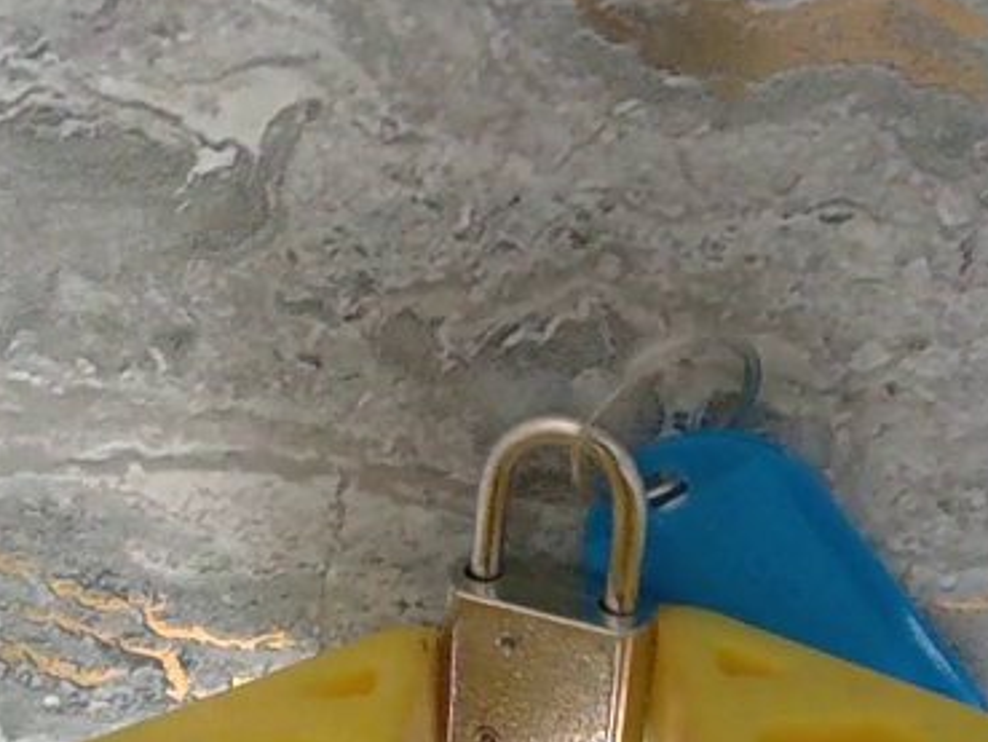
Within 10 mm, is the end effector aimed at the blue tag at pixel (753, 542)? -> nope
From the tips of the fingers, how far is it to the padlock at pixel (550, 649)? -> That's about 0.7 cm.
